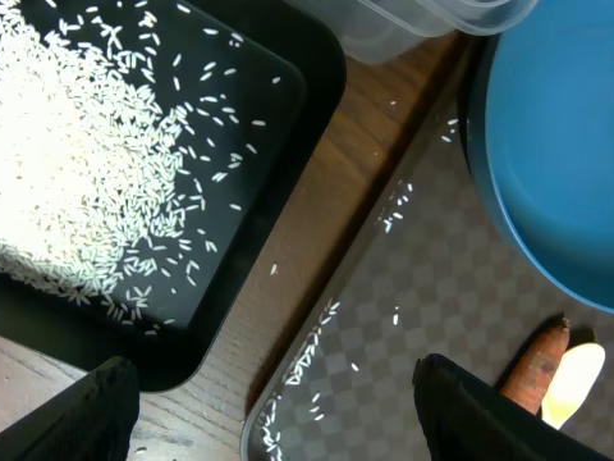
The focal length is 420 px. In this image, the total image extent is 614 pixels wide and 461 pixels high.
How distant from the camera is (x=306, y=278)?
0.24 m

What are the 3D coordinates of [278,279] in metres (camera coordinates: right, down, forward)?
(-0.017, 0.028, 0.235)

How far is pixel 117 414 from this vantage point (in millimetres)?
84

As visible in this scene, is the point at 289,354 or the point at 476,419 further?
the point at 289,354

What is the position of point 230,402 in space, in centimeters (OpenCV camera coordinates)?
(-4.5, 10.1, 23.9)

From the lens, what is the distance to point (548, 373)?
25.4 centimetres

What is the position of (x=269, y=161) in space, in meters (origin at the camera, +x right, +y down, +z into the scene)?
(-0.021, -0.037, 0.222)

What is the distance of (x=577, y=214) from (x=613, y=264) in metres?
0.03

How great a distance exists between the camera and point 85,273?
0.684 feet

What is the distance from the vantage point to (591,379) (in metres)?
0.27

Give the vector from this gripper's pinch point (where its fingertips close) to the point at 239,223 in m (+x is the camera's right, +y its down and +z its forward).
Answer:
(-0.028, -0.038, 0.128)

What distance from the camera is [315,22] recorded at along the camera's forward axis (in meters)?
0.18

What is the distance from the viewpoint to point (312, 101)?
0.712ft

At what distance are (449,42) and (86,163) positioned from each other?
20.6 cm

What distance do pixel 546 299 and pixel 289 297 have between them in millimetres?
161

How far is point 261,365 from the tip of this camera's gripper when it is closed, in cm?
15.3

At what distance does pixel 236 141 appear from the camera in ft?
0.71

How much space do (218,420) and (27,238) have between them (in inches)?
5.72

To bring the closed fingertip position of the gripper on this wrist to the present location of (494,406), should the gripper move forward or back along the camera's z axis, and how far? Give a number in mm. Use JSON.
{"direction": "back", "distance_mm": 26}

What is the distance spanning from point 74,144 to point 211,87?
0.245ft

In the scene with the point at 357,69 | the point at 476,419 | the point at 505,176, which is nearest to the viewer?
the point at 476,419

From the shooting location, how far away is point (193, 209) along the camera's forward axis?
21.7cm

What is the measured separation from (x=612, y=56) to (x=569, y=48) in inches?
1.10

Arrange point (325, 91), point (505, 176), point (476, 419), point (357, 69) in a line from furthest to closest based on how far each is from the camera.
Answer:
point (505, 176)
point (357, 69)
point (325, 91)
point (476, 419)

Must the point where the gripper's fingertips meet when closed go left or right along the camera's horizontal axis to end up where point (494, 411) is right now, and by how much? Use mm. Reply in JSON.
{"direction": "right", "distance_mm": 38}

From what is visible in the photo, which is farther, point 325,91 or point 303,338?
point 303,338

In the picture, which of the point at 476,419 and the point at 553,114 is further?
the point at 553,114
